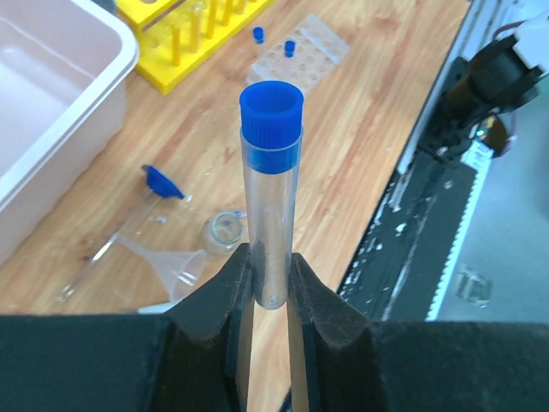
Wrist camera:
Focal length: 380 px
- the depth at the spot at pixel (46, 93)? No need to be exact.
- 44 centimetres
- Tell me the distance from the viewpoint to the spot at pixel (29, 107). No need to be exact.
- 43 centimetres
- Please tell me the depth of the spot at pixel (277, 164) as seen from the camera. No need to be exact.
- 8 centimetres
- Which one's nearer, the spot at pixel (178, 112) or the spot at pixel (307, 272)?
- the spot at pixel (307, 272)
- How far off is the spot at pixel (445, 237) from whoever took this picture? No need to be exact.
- 52 centimetres
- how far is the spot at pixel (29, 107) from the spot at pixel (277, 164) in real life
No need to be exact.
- 46 centimetres
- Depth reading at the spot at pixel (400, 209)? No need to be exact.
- 52 centimetres
